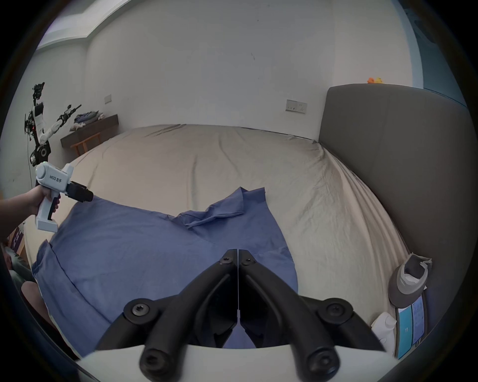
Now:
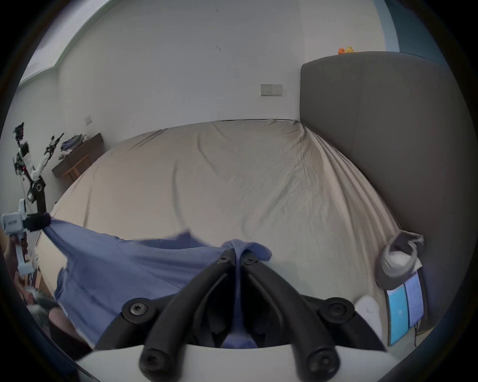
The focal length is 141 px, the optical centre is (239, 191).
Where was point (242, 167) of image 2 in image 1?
[267, 173]
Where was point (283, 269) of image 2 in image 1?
[313, 281]
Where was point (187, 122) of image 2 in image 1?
[208, 122]
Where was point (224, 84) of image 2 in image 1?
[252, 92]
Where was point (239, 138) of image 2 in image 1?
[261, 146]
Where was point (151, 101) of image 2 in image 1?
[176, 93]
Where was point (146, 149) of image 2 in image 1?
[163, 139]
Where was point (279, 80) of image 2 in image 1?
[305, 99]
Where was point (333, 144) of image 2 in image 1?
[351, 168]
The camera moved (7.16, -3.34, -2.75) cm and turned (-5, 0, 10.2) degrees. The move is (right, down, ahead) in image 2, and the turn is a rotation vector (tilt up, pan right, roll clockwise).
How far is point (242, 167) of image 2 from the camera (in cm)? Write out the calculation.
In image 1: (267, 173)
Lens distortion: small
With the camera's turn undone = (267, 173) rotated by (5, 0, -10.2) degrees = (263, 156)
Shift in x = 263 - 242 = 21 px
Pixels from centre = 263 - 239 = 24 px
Depth = (focal length × move right - pixels from centre × move ahead) / shift = (141 × 7.16 - 24 × (-2.75)) / 21 = (1009.56 - (-66)) / 21 = 1075.56 / 21 = 51.2 cm
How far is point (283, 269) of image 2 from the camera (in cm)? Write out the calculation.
In image 1: (313, 281)
Lens distortion: too large to triangulate
Estimated depth ≈ 23.6 cm
